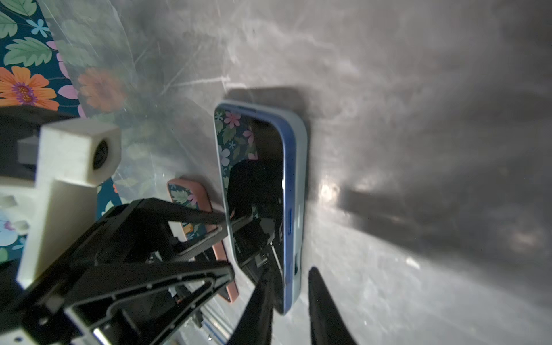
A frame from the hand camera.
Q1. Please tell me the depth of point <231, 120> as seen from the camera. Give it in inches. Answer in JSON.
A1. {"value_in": 4.9}

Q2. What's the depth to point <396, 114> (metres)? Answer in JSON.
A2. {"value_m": 0.079}

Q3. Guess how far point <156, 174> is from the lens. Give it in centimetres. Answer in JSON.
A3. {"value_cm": 27.8}

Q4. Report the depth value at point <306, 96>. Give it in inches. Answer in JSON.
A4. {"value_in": 3.9}

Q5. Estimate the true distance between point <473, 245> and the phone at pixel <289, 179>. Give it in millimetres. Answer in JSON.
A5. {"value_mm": 80}

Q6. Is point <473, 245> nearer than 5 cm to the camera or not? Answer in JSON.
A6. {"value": false}

